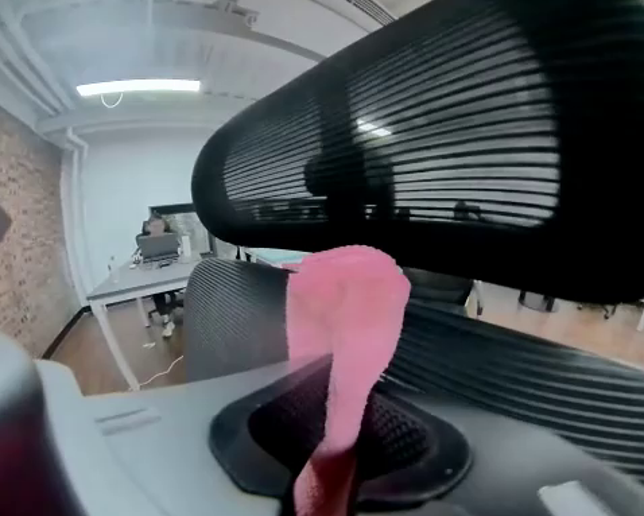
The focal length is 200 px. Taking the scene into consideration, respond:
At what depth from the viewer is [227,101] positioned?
2479 mm

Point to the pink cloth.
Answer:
[342,325]

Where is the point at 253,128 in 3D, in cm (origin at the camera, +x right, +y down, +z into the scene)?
(-5.8, -10.7, 15.0)

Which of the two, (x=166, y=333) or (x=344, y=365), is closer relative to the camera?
(x=344, y=365)

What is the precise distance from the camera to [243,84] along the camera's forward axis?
2.267 meters

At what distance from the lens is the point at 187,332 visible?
24.9cm

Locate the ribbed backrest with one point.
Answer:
[534,384]

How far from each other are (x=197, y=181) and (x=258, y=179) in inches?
3.73

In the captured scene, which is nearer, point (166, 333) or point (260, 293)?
point (260, 293)

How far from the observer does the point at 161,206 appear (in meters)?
2.626

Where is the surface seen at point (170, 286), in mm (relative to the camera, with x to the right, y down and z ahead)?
(-945, 173, 1122)

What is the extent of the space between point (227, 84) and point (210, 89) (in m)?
0.274

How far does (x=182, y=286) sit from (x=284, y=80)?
9.401 feet

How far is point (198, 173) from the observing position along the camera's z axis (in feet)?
0.651

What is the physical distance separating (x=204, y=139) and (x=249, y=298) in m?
3.677

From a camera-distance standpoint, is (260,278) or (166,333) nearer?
(260,278)

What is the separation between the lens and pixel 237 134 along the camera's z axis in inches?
6.43

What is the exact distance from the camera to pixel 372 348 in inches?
3.37

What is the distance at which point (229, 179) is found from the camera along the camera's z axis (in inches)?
7.36
